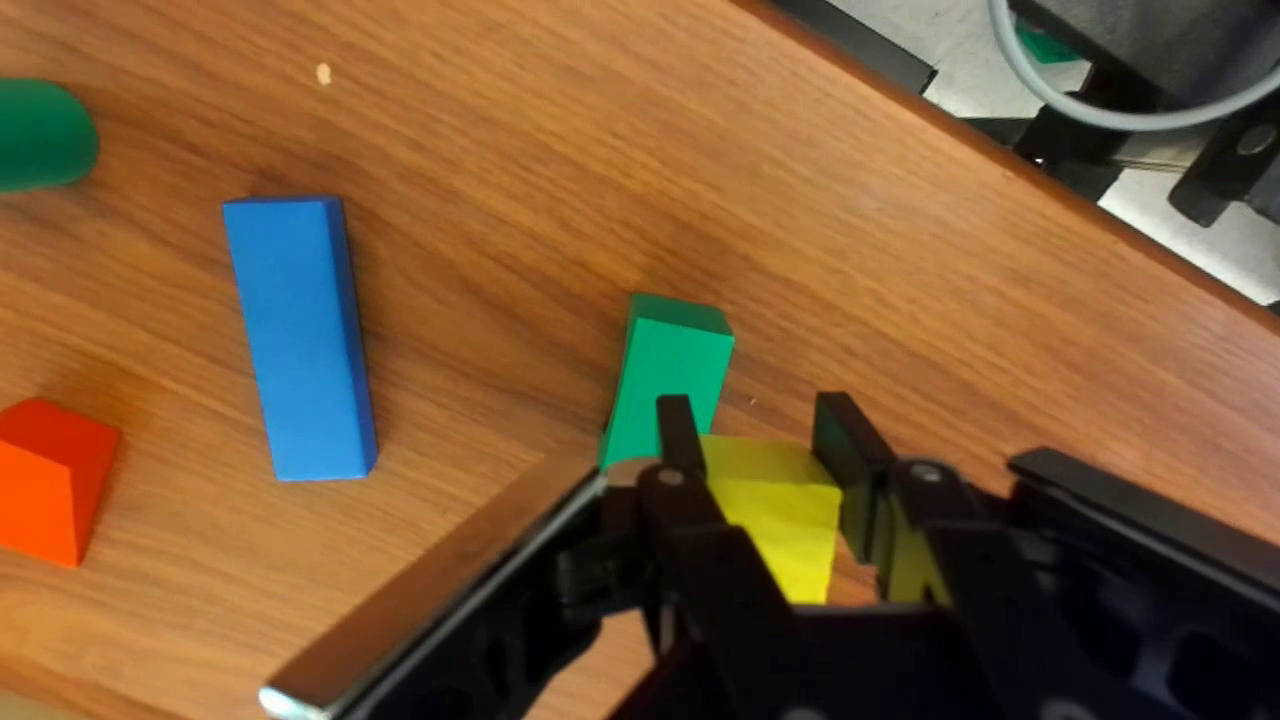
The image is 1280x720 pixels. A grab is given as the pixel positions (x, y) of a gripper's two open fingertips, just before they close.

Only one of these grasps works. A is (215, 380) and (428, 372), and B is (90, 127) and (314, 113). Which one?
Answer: A

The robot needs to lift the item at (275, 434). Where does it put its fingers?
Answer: [[233, 338], [396, 334]]

